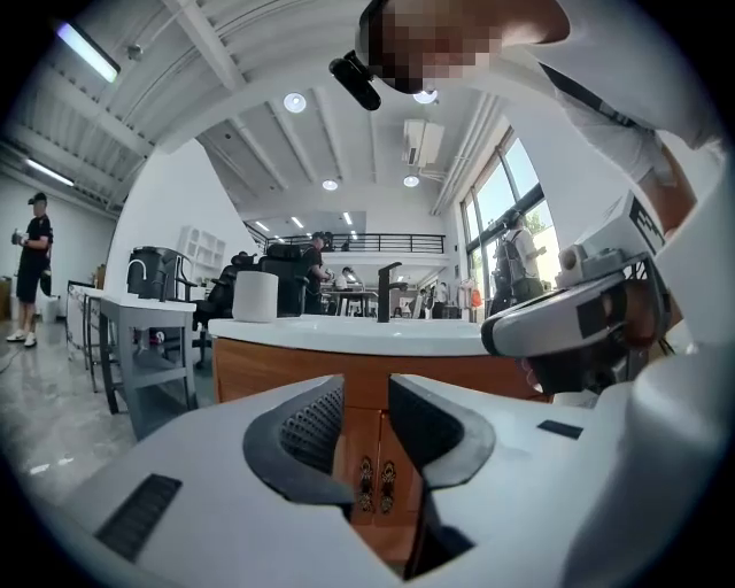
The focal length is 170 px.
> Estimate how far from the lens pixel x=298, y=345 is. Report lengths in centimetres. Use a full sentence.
The image puts pixel x=298, y=345 at a depth of 24.0 cm.
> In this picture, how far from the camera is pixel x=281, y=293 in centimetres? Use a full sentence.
In this image, the depth of pixel x=281, y=293 is roughly 148.1 cm.
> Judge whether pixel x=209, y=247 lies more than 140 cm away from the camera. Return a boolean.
True
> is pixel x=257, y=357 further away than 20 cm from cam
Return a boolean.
True
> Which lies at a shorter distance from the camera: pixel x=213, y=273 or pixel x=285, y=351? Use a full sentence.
Pixel x=213, y=273 and pixel x=285, y=351 differ in depth, and the closer of them is pixel x=285, y=351.
